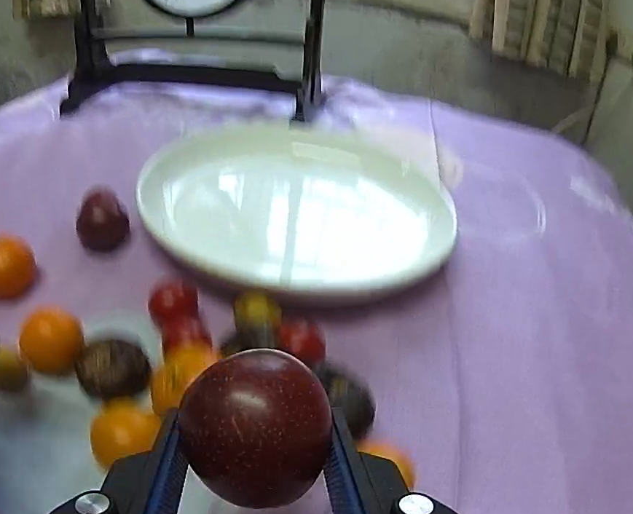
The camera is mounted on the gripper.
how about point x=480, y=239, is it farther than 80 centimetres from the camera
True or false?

false

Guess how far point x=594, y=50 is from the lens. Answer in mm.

about 806 millimetres

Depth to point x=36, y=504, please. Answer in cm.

about 15.6 centimetres

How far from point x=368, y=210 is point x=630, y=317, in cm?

about 25.8 centimetres

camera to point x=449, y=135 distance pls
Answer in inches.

about 22.0 inches

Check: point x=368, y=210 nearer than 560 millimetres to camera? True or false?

true

